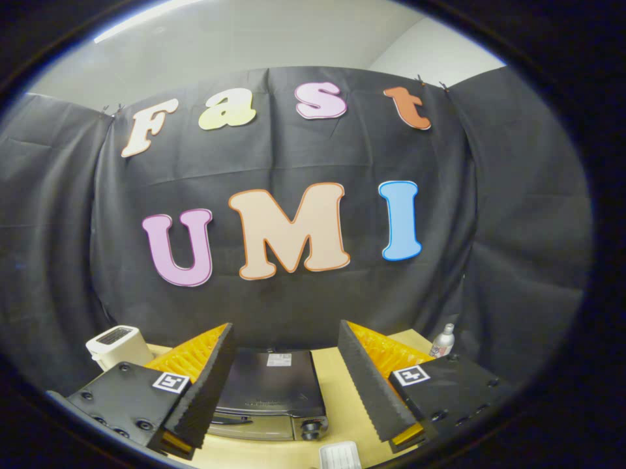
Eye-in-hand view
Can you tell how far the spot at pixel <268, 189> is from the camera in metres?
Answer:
0.66 m
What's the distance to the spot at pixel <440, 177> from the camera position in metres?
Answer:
0.74 m
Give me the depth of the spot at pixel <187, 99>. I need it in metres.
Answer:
0.63 m
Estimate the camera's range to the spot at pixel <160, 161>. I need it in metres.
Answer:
0.62 m
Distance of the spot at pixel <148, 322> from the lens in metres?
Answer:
0.62 m
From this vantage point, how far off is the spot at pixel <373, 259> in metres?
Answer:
0.71 m
